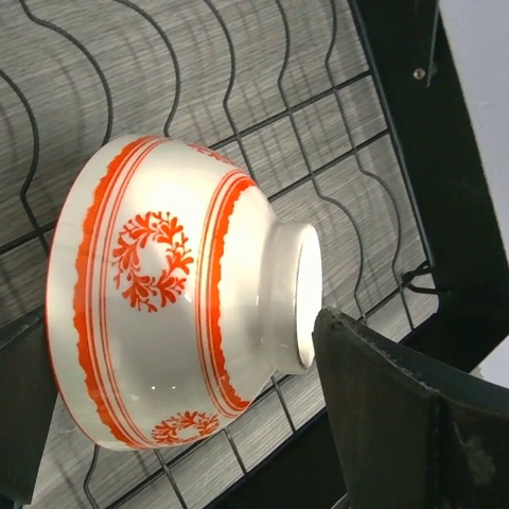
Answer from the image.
Measured left/right from the fingertips, the white bowl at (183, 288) sits 0.1 cm to the left.
